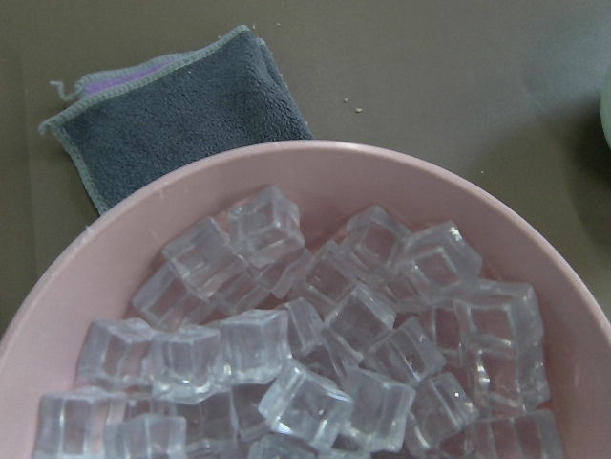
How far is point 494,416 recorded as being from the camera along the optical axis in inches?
6.76

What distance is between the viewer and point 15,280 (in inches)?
9.22

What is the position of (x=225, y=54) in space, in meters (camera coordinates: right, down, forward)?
(-0.048, -0.104, 0.265)

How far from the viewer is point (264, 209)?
0.557ft

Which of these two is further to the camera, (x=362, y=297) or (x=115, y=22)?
(x=115, y=22)

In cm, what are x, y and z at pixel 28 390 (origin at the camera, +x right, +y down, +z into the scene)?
(-8.9, 5.2, 14.0)

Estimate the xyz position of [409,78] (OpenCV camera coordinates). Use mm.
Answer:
(65, -94, 279)

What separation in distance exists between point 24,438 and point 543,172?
28.1cm

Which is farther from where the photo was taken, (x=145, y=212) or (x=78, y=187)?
(x=78, y=187)

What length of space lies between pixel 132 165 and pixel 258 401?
14.7cm

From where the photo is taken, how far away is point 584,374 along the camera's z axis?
15.3 cm

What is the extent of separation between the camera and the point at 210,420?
0.550 ft

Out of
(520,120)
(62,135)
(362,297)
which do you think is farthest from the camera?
(520,120)

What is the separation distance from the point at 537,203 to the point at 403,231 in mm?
129

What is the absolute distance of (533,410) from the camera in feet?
0.55

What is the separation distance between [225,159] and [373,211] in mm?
63

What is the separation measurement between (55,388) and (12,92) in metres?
0.20

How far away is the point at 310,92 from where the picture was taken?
0.897 feet

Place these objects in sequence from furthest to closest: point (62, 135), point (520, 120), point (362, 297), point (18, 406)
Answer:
point (520, 120) > point (62, 135) > point (362, 297) > point (18, 406)

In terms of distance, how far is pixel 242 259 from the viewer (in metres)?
0.17

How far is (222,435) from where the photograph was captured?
0.552ft

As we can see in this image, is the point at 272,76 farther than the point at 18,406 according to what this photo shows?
Yes

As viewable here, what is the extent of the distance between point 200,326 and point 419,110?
0.611 ft
